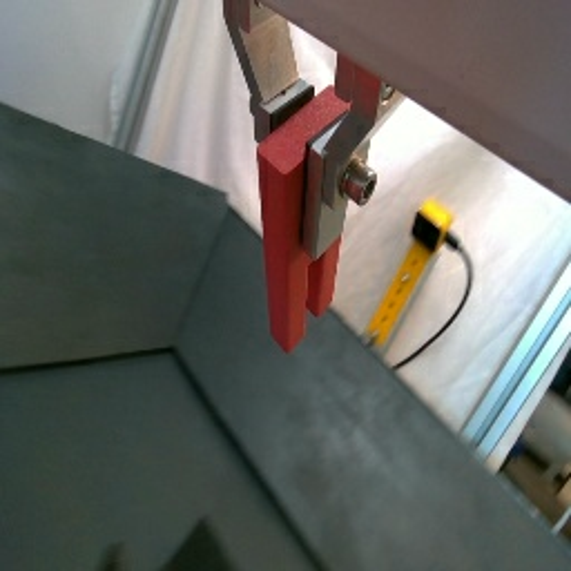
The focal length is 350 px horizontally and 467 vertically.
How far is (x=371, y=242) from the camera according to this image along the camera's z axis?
0.579 m

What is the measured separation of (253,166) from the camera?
2.307 ft

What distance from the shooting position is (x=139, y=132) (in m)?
0.914

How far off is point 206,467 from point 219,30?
2.306ft

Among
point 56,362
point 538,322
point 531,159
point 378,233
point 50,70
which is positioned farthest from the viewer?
point 50,70

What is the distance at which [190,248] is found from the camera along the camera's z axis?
0.555 metres

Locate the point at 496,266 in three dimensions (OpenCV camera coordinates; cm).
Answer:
(31.5, -2.3, 50.2)

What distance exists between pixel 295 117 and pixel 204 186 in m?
0.489

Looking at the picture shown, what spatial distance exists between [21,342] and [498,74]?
16.73 inches

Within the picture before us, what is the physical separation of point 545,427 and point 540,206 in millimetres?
1894

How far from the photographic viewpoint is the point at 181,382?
0.482m

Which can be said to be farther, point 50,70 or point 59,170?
point 50,70

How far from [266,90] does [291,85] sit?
0.48 inches

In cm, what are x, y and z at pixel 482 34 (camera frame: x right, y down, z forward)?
(3.7, -3.4, 6.2)

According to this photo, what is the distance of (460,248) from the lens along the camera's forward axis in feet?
1.570

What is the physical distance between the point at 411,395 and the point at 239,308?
0.261 meters

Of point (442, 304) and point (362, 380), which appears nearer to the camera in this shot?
point (362, 380)

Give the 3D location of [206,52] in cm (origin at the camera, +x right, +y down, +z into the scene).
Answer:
(-16.8, -40.9, 80.4)

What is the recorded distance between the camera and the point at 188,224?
0.554 metres

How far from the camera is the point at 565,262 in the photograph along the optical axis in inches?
18.24

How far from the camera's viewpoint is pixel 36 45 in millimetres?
759

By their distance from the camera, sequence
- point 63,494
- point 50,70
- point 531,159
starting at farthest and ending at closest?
1. point 50,70
2. point 63,494
3. point 531,159

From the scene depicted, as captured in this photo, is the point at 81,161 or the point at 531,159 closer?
the point at 531,159
